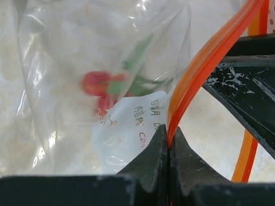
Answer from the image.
The nearer to the camera, of the spot at pixel 245,65 and the bag near 56,41, is the spot at pixel 245,65.
The nearer to the camera, of the spot at pixel 190,177 and the spot at pixel 63,148, is the spot at pixel 190,177.
The nearer to the camera, of the spot at pixel 61,81 and the spot at pixel 143,167, is the spot at pixel 143,167.
